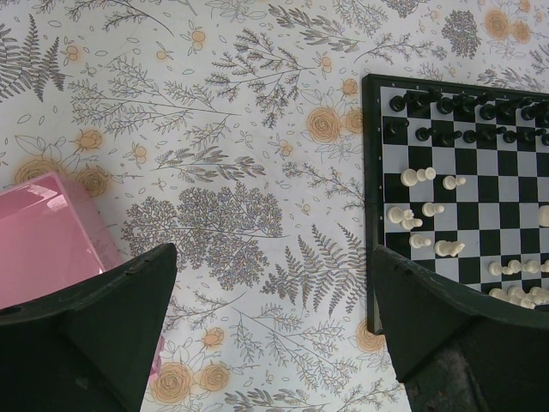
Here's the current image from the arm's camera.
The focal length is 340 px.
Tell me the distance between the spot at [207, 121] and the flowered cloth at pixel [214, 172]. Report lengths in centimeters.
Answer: 5.1 cm
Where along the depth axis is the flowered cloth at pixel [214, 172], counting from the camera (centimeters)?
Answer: 33.3 cm
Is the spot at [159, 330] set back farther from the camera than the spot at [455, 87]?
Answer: no
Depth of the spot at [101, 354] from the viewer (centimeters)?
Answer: 8.8 cm
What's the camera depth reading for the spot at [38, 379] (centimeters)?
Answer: 6.6 cm
